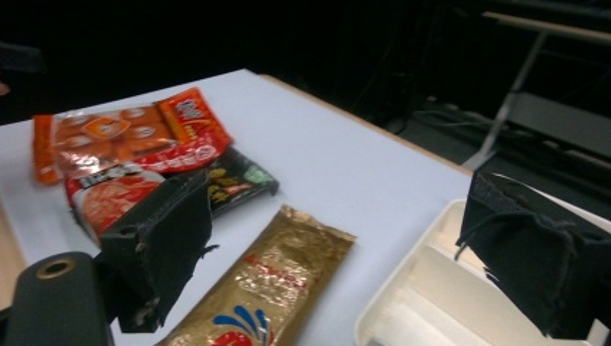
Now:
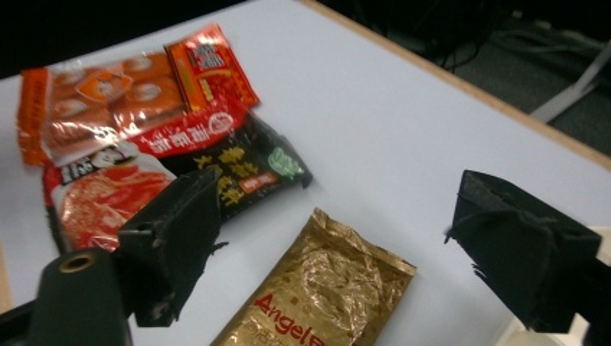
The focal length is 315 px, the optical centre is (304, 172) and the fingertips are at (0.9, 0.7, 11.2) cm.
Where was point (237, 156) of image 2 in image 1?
[220, 173]
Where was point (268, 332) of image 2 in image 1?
[254, 275]
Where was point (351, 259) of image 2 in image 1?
[310, 231]
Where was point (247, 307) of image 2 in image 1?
[237, 263]
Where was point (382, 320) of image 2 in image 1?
[334, 265]
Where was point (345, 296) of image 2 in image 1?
[307, 252]
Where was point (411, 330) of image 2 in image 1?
[356, 276]
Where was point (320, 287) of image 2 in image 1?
[290, 247]
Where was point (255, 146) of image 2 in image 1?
[234, 167]
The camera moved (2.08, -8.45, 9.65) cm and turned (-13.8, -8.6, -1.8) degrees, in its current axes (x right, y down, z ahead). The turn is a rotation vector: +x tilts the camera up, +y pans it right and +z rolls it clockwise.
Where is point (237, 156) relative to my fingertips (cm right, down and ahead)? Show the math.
Match in image 1: (220, 173)
Lens distortion: small
Without the rotation = (220, 173) rotated by (13.8, 8.6, 1.8) degrees = (269, 95)
Disparity in y = 95 - 156 = -61 px
Pixels from centre = 95 - 172 = -77 px
Depth = (focal length * move down - pixels from centre * move ahead) / disparity = (315 * (-8.45) - (-77) * 9.65) / (-61) = (-2661.75 - (-743.05)) / (-61) = -1918.7 / (-61) = 31.5 cm
Right of the camera = (x - centre x) * depth / focal length = (237 - 304) * 31.5 / 315 = -6.7 cm
Down from the camera = (y - centre y) * depth / focal length = (156 - 172) * 31.5 / 315 = -1.6 cm
From the fingertips = (right, down, depth) - fingertips = (-6.7, -1.6, 31.5) - (0.9, 0.7, 11.2) = (-7.6, -2.3, 20.3) cm
Between the fingers? no
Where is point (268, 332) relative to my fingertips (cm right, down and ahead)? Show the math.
Match in image 1: (254, 275)
Lens distortion: small
Without the rotation = (254, 275) rotated by (13.8, 8.6, 1.8) degrees = (301, 194)
Disparity in y = 194 - 332 = -138 px
Pixels from centre = 194 - 172 = 22 px
Depth = (focal length * move down - pixels from centre * move ahead) / disparity = (315 * (-8.45) - 22 * 9.65) / (-138) = (-2661.75 - 212.3) / (-138) = -2874.05 / (-138) = 20.8 cm
Right of the camera = (x - centre x) * depth / focal length = (268 - 304) * 20.8 / 315 = -2.4 cm
Down from the camera = (y - centre y) * depth / focal length = (332 - 172) * 20.8 / 315 = 10.6 cm
From the fingertips = (right, down, depth) - fingertips = (-2.4, 10.6, 20.8) - (0.9, 0.7, 11.2) = (-3.3, 9.9, 9.6) cm
Between the fingers? no
